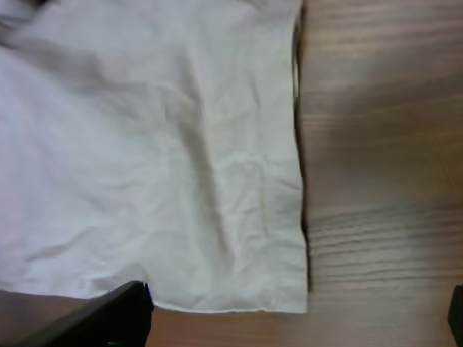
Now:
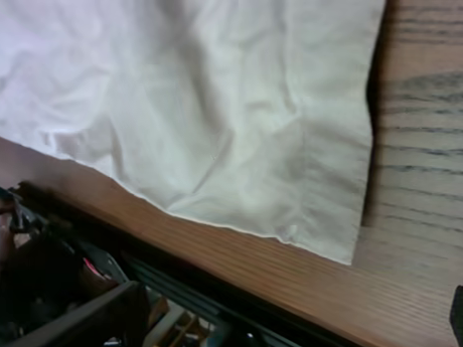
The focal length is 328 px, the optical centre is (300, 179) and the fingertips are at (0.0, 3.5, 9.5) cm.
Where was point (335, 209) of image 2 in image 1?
[293, 282]
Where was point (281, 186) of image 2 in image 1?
[263, 277]
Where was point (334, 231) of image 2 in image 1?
[295, 295]
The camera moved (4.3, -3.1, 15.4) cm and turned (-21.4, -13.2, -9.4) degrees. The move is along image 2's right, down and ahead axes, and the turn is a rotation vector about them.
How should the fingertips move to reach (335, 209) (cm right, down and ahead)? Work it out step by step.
In image 1: (293, 282)
Lens distortion: small
Without the rotation = (293, 282) rotated by (21.4, 13.2, 9.4) degrees = (362, 161)
Disparity in y = 161 - 209 = -48 px
Pixels from centre = 161 - 179 = -18 px
Depth = (focal length * move down - pixels from centre * move ahead) / disparity = (328 * (-3.1) - (-18) * 15.4) / (-48) = (-1016.8 - (-277.2)) / (-48) = -739.6 / (-48) = 15.4 cm
Right of the camera = (x - centre x) * depth / focal length = (335 - 300) * 15.4 / 328 = 1.6 cm
Down from the camera = (y - centre y) * depth / focal length = (209 - 179) * 15.4 / 328 = 1.4 cm
From the fingertips = (right, down, depth) - fingertips = (1.6, 1.4, 15.4) - (0.0, 3.5, 9.5) = (1.6, -2.1, 5.9) cm
If I closed now, would that point be between the fingertips? no
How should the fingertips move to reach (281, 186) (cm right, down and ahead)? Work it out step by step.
In image 1: (263, 277)
Lens distortion: small
Without the rotation = (263, 277) rotated by (21.4, 13.2, 9.4) degrees = (334, 151)
Disparity in x = 334 - 281 = 53 px
Pixels from centre = 334 - 300 = 34 px
Depth = (focal length * move right - pixels from centre * move ahead) / disparity = (328 * 4.3 - 34 * 15.4) / 53 = (1410.4 - 523.6) / 53 = 886.8 / 53 = 16.7 cm
Right of the camera = (x - centre x) * depth / focal length = (281 - 300) * 16.7 / 328 = -1.0 cm
Down from the camera = (y - centre y) * depth / focal length = (186 - 179) * 16.7 / 328 = 0.4 cm
From the fingertips = (right, down, depth) - fingertips = (-1.0, 0.4, 16.7) - (0.0, 3.5, 9.5) = (-1.0, -3.1, 7.2) cm
If I closed now, would that point be between the fingertips? no
